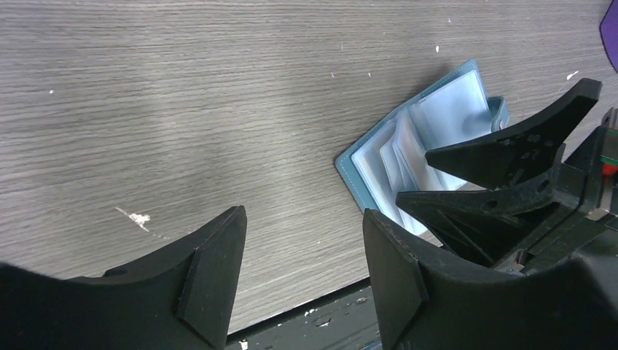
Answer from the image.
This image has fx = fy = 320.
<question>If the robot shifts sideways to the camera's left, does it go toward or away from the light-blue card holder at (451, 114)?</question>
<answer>away from</answer>
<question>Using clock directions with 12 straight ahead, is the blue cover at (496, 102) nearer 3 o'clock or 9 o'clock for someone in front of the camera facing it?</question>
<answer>9 o'clock</answer>
